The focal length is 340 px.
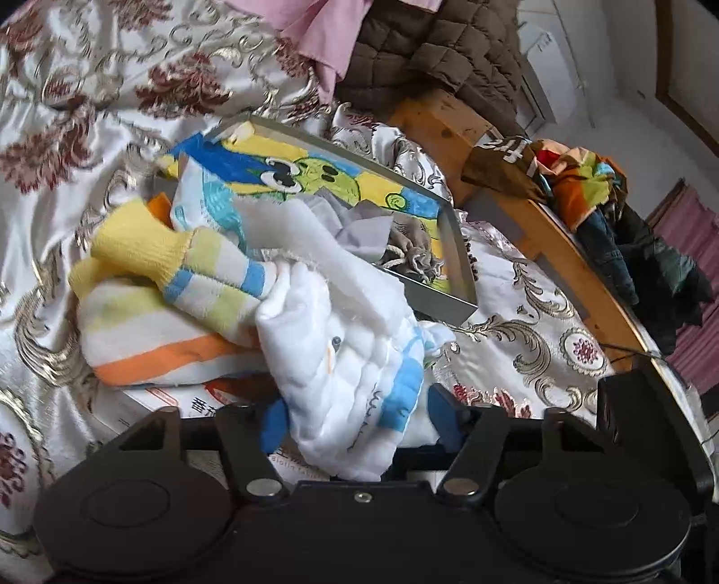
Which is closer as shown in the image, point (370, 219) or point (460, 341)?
point (370, 219)

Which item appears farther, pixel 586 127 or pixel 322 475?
pixel 586 127

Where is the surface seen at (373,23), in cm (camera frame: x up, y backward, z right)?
(73.3, -62.7, 2.6)

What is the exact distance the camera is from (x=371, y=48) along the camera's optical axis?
0.66m

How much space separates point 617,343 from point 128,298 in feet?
2.09

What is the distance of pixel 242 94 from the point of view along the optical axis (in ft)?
1.50

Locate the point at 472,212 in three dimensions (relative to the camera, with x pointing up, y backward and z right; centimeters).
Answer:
(20.0, -64.3, 22.3)

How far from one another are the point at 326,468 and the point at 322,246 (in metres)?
0.11

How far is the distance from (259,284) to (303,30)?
2.805 ft

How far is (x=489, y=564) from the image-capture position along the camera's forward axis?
0.128ft

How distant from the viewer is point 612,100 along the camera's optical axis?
1937mm

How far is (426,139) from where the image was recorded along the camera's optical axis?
0.69m

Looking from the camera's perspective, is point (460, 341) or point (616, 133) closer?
point (460, 341)

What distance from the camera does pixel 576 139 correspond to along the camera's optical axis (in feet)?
7.44

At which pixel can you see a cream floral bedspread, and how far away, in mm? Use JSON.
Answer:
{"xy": [113, 112], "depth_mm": 294}

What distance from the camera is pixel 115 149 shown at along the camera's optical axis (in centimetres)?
25.2

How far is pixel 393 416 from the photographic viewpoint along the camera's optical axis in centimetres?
17.0

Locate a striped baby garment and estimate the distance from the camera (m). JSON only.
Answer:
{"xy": [148, 333], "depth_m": 0.113}

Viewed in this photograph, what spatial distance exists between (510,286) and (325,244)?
36.3cm
